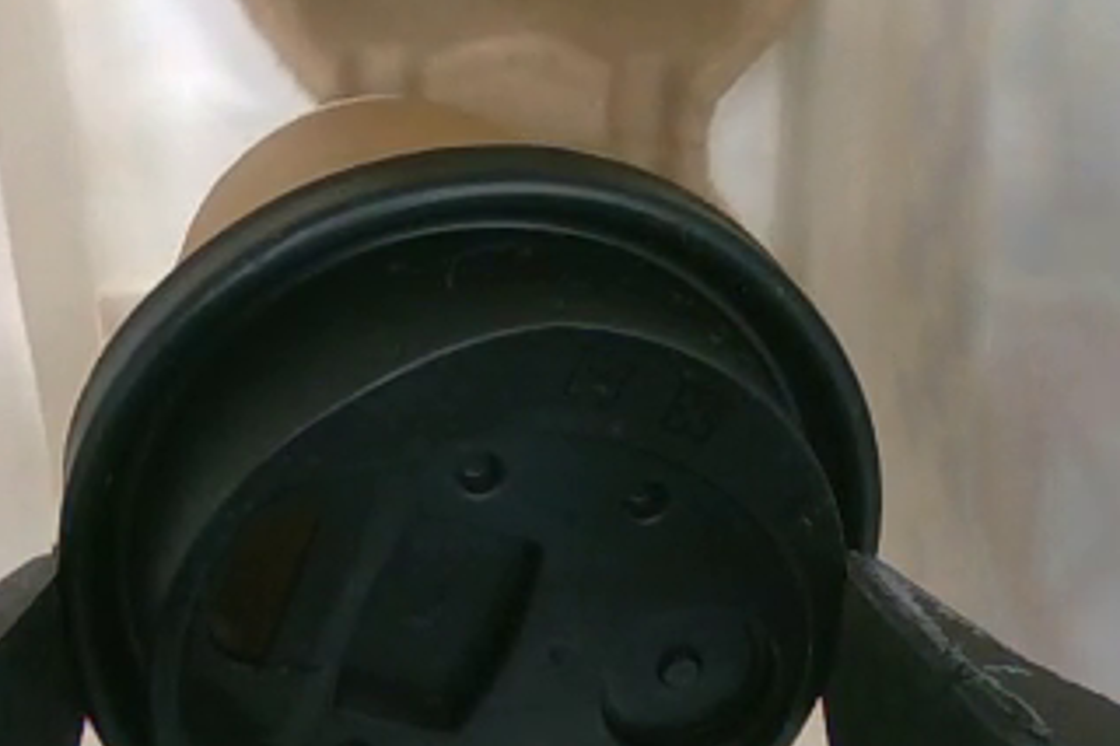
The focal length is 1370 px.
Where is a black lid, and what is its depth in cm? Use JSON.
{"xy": [470, 509], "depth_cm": 12.5}
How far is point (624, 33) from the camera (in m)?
0.25
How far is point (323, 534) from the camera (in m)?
0.12
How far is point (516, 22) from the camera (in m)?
0.24
